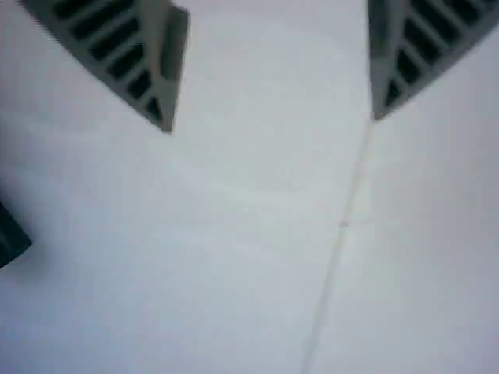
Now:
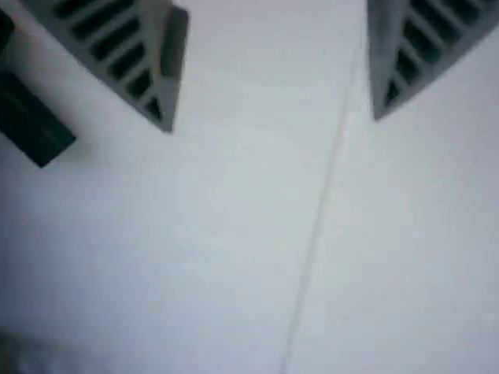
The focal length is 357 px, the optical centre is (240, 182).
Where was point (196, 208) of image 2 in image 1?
[203, 135]
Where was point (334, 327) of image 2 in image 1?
[349, 275]
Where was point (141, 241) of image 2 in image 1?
[139, 171]
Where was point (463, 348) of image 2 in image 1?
[484, 305]
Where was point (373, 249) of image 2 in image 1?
[403, 193]
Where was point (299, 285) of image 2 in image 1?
[315, 229]
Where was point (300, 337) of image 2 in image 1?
[310, 283]
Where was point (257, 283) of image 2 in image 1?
[269, 224]
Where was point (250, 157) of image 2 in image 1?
[271, 76]
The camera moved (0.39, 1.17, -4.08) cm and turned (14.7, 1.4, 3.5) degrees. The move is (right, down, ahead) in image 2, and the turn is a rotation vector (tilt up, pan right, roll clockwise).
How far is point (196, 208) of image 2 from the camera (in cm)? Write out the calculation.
Match in image 1: (203, 135)
Lens distortion: small
Corrected for the turn = (203, 135) rotated by (-14.7, -1.4, -3.5) degrees = (194, 230)
Shift in y = 230 - 208 = 22 px
Pixels from centre = 230 - 182 = 48 px
Depth = (focal length × move down - pixels from centre × move ahead) / shift = (357 × 1.17 - 48 × (-4.08)) / 22 = (417.69 - (-195.84)) / 22 = 613.53 / 22 = 27.9 cm
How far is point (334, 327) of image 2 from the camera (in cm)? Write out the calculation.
Match in image 1: (349, 275)
Lens distortion: small
Corrected for the turn = (349, 275) rotated by (-14.7, -1.4, -3.5) degrees = (359, 373)
Shift in y = 373 - 327 = 46 px
Pixels from centre = 373 - 182 = 191 px
Depth = (focal length × move down - pixels from centre × move ahead) / shift = (357 × 1.17 - 191 × (-4.08)) / 46 = (417.69 - (-779.28)) / 46 = 1196.97 / 46 = 26.0 cm
